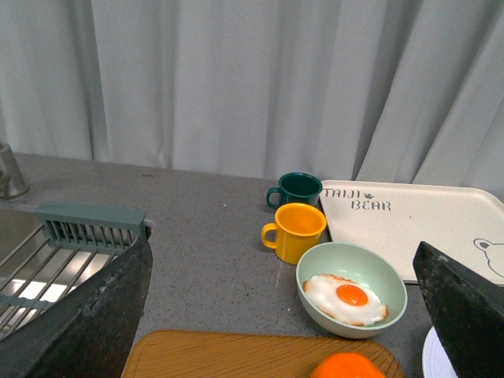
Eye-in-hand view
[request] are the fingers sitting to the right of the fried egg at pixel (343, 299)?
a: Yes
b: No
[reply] b
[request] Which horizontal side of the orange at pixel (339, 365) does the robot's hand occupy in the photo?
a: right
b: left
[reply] b
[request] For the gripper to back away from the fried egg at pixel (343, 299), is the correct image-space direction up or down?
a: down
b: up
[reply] b
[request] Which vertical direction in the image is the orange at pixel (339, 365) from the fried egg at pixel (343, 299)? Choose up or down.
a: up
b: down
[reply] b
